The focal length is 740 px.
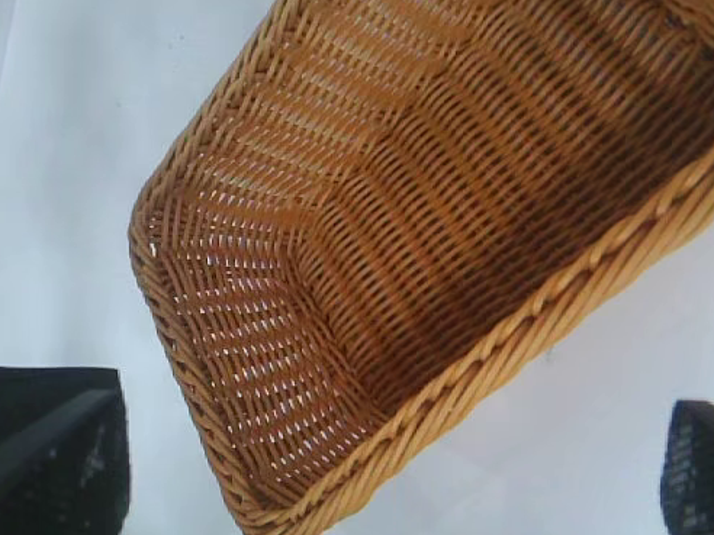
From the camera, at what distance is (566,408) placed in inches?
11.70

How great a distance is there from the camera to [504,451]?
31.5 cm

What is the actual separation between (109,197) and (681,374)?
0.399 metres

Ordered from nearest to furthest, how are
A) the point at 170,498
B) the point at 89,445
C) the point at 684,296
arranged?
the point at 89,445 < the point at 684,296 < the point at 170,498

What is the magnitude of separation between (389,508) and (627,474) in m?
0.121

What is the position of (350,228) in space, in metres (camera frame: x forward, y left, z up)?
(0.375, 0.003, 0.020)

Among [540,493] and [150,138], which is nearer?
[540,493]

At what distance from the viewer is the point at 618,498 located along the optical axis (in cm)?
27.5

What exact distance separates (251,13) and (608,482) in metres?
0.323

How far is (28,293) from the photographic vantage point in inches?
23.27

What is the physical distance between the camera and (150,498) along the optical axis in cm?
47.5

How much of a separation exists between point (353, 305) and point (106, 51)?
29.9 cm

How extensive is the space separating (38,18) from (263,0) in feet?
0.884

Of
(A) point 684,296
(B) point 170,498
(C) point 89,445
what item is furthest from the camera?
(B) point 170,498

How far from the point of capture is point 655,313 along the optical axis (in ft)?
0.911

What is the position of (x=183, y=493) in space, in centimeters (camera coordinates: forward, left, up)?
(45.4, 10.2, -13.4)

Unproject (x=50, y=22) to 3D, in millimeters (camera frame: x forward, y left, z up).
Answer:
(600, 240, 193)

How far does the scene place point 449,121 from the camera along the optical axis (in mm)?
341

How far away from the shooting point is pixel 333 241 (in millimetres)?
381

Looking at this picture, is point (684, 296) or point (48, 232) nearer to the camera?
point (684, 296)

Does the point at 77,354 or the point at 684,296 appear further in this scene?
the point at 77,354

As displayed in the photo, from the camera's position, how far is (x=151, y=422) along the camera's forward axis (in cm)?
48.0

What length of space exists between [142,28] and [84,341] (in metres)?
0.220
